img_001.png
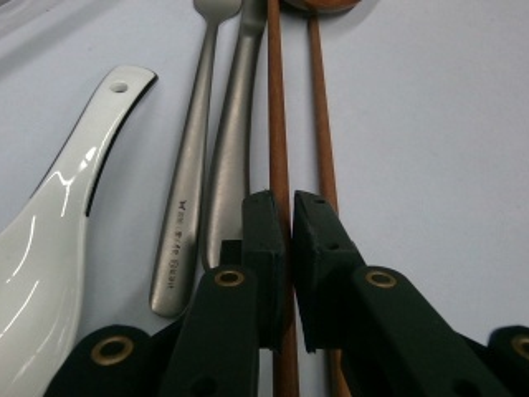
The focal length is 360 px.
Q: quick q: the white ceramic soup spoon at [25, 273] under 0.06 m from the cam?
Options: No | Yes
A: No
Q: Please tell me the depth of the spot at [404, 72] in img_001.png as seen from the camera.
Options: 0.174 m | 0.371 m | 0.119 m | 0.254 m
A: 0.174 m
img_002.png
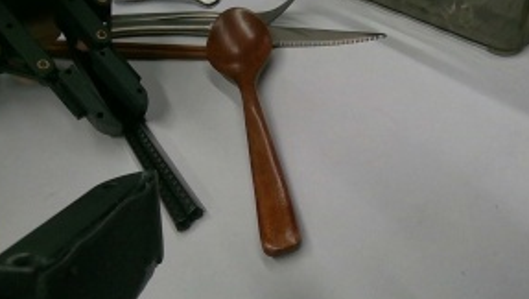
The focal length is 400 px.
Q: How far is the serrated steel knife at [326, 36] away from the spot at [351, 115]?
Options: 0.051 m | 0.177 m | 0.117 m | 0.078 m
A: 0.078 m
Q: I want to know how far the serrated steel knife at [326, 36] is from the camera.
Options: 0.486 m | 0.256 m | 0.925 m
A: 0.256 m
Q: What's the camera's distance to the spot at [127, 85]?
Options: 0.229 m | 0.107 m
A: 0.229 m
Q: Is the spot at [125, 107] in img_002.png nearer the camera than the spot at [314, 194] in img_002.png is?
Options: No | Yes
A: No
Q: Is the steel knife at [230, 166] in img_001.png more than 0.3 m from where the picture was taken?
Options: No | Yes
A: No
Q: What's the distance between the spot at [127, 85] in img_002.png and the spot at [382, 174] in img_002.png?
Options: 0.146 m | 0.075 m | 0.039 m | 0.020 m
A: 0.146 m
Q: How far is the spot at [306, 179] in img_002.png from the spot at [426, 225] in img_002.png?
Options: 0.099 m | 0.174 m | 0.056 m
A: 0.056 m
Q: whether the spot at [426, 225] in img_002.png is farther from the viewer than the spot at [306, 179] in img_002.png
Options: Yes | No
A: No
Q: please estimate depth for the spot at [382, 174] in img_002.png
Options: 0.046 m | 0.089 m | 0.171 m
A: 0.171 m
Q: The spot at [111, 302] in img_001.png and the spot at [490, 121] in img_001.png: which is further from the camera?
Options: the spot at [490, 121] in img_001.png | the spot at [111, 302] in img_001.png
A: the spot at [490, 121] in img_001.png
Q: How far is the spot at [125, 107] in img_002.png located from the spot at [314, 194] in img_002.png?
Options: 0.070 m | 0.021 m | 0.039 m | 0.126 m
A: 0.126 m
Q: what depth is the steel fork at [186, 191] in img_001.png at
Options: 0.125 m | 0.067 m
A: 0.125 m
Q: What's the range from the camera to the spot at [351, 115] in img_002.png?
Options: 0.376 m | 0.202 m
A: 0.202 m
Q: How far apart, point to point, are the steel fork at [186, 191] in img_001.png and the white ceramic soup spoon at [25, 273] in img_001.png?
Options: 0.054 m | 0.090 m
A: 0.054 m
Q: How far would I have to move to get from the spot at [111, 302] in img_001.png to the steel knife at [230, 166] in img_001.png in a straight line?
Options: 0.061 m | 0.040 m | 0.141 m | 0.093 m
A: 0.061 m
